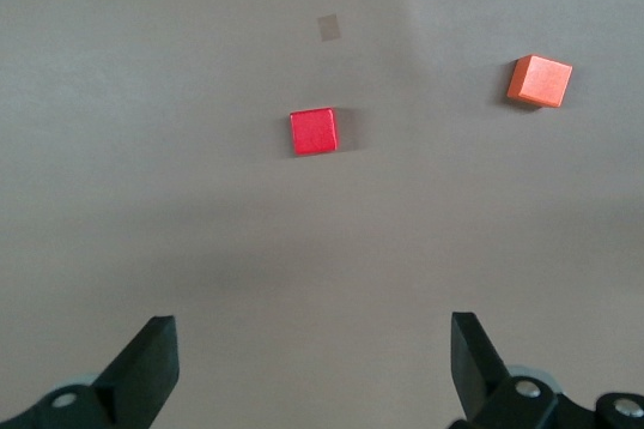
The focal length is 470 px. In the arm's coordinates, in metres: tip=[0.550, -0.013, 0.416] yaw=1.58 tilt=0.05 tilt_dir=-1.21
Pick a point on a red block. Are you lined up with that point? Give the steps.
Red block: pixel (314, 127)
Where the gripper would land: (354, 161)
Offset right in the image ≈ -0.045 m
Offset up in the image ≈ 0.047 m
Image right, in the arm's axes = (cos(yaw), sin(yaw)) = (cos(1.58), sin(1.58)) = (-0.009, 1.000)
Image up, in the arm's axes = (-sin(yaw), cos(yaw)) = (-1.000, -0.009)
Move = offset right × image right + offset up × image up = -0.045 × (-0.009, 1.000) + 0.047 × (-1.000, -0.009) = (-0.047, -0.045) m
New position = tip + move = (0.550, -0.013) + (-0.047, -0.045) = (0.503, -0.058) m
Distance to move = √((-0.047)² + (-0.045)²) = 0.065 m
Lined up (within 0.02 m)? 0.065 ≥ 0.02, so no
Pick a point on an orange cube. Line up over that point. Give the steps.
Orange cube: pixel (540, 79)
Where the gripper would land: (354, 161)
Offset right in the image ≈ 0.213 m
Offset up in the image ≈ 0.097 m
Image right, in the arm's axes = (cos(yaw), sin(yaw)) = (cos(1.58), sin(1.58)) = (-0.009, 1.000)
Image up, in the arm's axes = (-sin(yaw), cos(yaw)) = (-1.000, -0.009)
Move = offset right × image right + offset up × image up = 0.213 × (-0.009, 1.000) + 0.097 × (-1.000, -0.009) = (-0.099, 0.212) m
New position = tip + move = (0.550, -0.013) + (-0.099, 0.212) = (0.451, 0.199) m
Distance to move = √((-0.099)² + 0.212²) = 0.234 m
Lined up before moving (within 0.02 m)? 0.234 ≥ 0.02, so no
